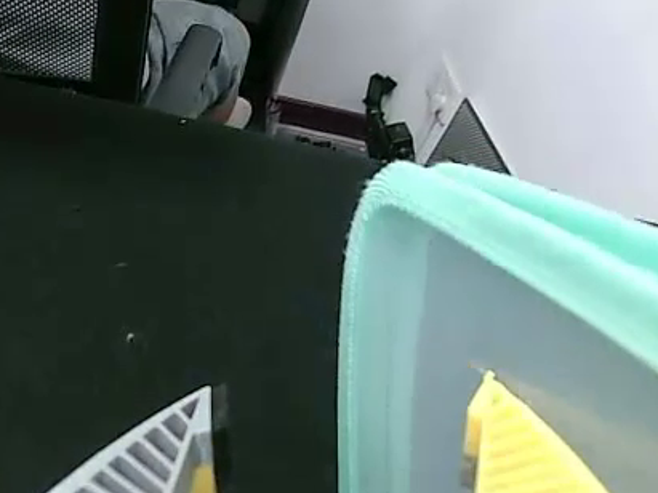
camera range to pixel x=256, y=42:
90 in
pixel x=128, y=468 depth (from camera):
4 in
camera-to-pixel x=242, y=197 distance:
18 in
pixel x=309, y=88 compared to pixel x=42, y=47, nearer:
pixel x=42, y=47
